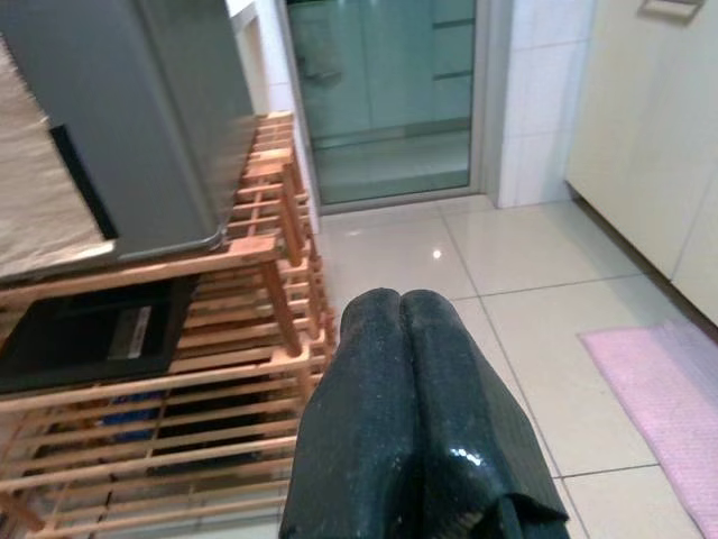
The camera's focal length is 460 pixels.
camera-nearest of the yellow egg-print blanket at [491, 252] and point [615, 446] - Not visible.
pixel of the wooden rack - [241, 336]
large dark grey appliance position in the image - [134, 113]
